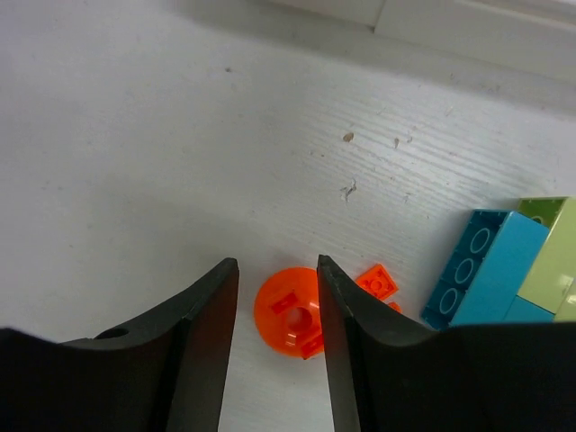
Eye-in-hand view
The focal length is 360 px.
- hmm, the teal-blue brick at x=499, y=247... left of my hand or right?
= right
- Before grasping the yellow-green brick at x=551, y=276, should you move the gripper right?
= yes
